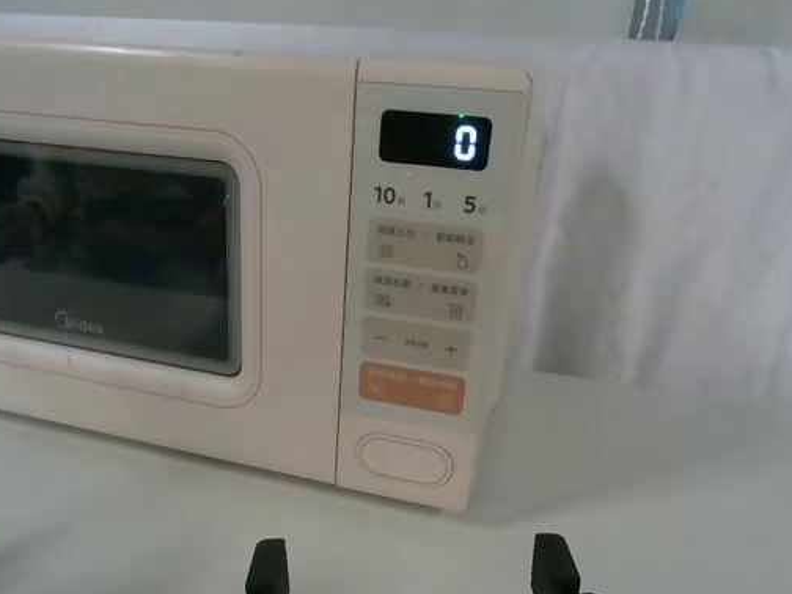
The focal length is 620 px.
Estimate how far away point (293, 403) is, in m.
0.37
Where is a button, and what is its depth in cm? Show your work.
Location: (418, 462)
Edge pixels: (357, 449), (451, 468)
Apparent size = sqrt((451 - 357)**2 + (468 - 449)**2) = 96 px
Actual size ~ 5.6 cm
Depth = focal length * actual size / apparent size = 620 * 5.6 / 96 = 36.2 cm
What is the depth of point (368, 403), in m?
0.35
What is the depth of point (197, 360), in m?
0.38
